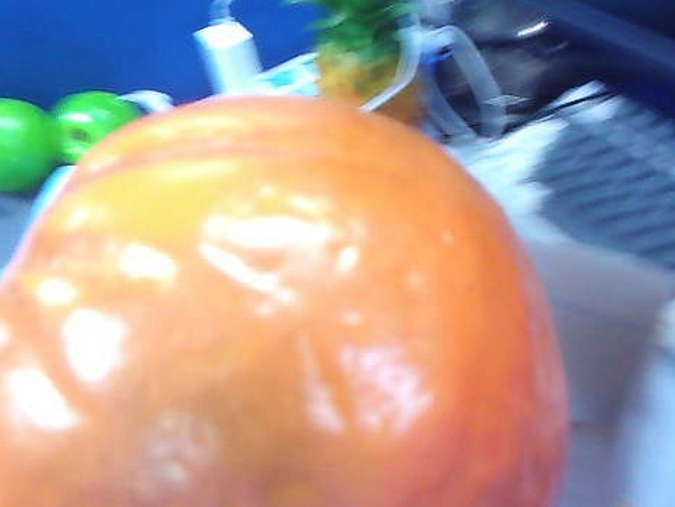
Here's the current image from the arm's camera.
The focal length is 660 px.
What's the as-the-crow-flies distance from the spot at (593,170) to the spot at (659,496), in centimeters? Approximately 23.4 centimeters.
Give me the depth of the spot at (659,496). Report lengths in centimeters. Maybe 38.1 centimeters.
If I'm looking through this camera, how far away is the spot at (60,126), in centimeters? About 59.5 centimeters from the camera.
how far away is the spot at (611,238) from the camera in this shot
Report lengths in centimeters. Roughly 46.6 centimeters from the viewpoint.
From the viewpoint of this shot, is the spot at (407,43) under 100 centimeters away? Yes
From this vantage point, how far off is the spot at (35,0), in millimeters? The depth is 574 millimeters.
